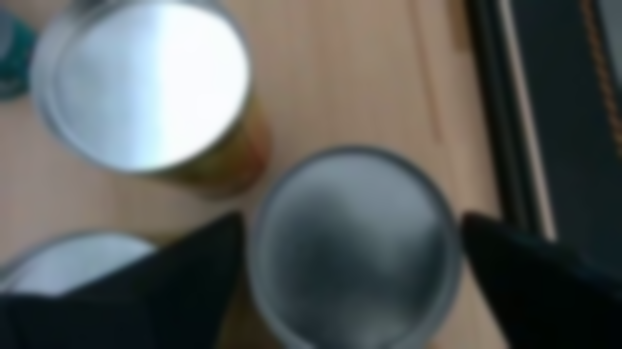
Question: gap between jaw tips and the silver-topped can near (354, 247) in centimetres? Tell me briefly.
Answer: Estimated at 1.8 cm.

